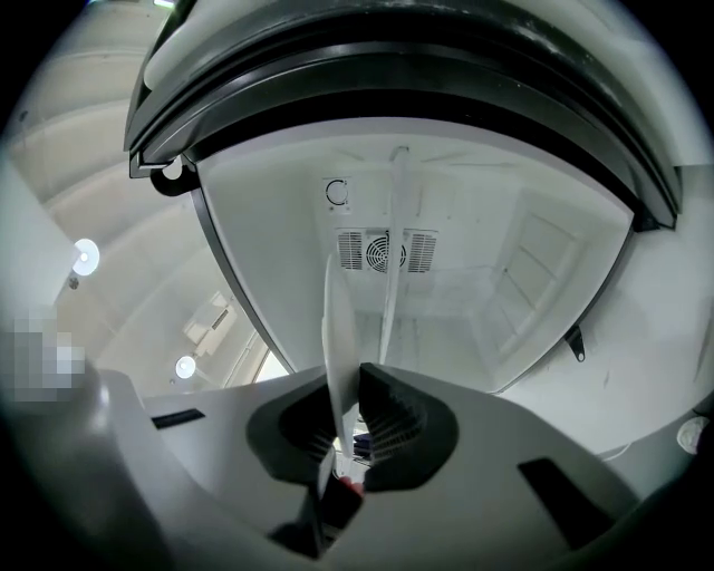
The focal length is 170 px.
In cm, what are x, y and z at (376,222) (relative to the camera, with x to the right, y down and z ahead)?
(3.5, -11.5, 30.9)

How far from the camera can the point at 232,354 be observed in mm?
3685

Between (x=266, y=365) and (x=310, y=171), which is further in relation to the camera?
(x=266, y=365)

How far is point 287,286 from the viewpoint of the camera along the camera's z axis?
0.245 m

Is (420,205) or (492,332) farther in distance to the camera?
(492,332)

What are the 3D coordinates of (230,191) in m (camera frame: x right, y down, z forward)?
(-0.116, -0.084, 0.121)

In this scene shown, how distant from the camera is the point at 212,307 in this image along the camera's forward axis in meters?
3.455

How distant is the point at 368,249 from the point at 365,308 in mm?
171

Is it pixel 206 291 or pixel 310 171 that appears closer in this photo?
pixel 310 171

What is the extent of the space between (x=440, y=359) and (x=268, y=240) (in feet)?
1.311

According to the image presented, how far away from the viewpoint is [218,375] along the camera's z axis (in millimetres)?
3181

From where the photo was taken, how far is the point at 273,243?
203 mm

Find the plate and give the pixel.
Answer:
[334,325]

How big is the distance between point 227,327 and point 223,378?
1.349m

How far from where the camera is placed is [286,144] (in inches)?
3.16

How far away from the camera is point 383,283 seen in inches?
15.31

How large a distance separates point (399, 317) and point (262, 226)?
0.379 metres

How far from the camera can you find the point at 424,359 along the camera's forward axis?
0.340 metres
